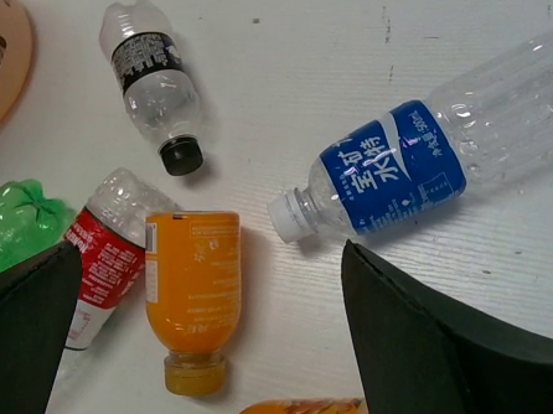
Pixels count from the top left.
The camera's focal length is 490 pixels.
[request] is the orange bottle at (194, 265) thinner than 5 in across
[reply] yes
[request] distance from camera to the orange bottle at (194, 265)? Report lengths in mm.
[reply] 301 mm
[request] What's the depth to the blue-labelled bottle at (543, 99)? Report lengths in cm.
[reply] 27 cm
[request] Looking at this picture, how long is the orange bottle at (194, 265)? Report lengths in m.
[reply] 0.12 m
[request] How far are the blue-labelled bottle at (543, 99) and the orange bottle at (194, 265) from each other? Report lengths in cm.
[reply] 23 cm
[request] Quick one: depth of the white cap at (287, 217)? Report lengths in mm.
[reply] 307 mm
